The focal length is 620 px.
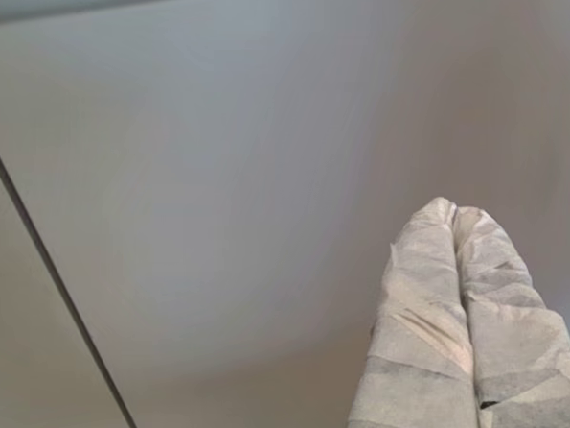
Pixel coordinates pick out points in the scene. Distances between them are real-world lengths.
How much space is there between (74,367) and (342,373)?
0.218 m

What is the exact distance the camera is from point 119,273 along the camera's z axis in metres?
0.418

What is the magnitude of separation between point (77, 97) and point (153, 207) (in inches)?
3.10

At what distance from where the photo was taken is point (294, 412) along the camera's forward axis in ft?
1.838

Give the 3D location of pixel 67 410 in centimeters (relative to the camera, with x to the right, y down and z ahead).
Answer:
(-15.3, 14.1, 47.3)

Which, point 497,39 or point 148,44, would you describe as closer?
point 148,44

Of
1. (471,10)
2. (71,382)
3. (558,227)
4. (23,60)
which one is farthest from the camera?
(558,227)

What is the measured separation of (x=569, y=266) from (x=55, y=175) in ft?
1.481

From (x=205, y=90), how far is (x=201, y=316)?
0.169 m

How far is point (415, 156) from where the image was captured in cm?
43.7

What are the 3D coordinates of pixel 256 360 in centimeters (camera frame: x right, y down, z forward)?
(-2.2, 11.6, 50.5)

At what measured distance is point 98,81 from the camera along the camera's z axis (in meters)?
0.348

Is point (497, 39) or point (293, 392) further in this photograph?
point (293, 392)

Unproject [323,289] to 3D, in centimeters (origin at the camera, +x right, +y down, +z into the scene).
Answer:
(3.0, 5.8, 48.4)

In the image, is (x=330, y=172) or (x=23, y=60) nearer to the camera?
(x=23, y=60)

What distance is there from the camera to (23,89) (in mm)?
340

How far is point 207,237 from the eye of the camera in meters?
0.423

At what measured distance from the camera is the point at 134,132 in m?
0.369

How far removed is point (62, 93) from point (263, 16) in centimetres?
10.9

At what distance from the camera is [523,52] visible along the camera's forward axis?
1.359 feet

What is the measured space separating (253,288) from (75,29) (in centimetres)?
20.5

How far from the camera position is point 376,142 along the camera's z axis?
41.9 centimetres

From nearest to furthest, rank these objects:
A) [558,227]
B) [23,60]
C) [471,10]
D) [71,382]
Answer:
[23,60]
[471,10]
[71,382]
[558,227]
